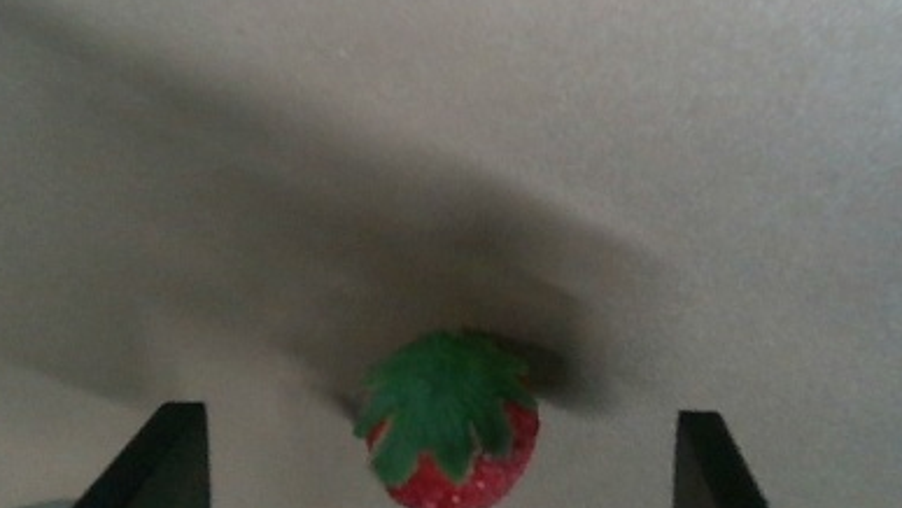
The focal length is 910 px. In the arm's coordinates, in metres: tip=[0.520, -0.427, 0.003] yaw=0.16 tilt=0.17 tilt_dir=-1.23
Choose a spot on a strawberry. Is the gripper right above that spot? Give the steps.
Strawberry: pixel (448, 420)
Spot straight below the gripper: (442, 470)
Offset right in the image: about 0.002 m
Offset up in the image: about 0.018 m
Image right, in the arm's axes = (cos(yaw), sin(yaw)) = (cos(0.16), sin(0.16)) = (0.987, 0.159)
Image up, in the arm's axes = (-sin(yaw), cos(yaw)) = (-0.159, 0.987)
Move = offset right * image right + offset up * image up = 0.002 * (0.987, 0.159) + 0.018 * (-0.159, 0.987) = (-0.001, 0.018) m
Goal = tip + move = (0.520, -0.427) + (-0.001, 0.018) = (0.519, -0.409) m
Length of the move = sqrt((-0.001)^2 + 0.018^2) = 0.018 m
Lined up (within 0.02 m)? 0.018 < 0.02, so yes
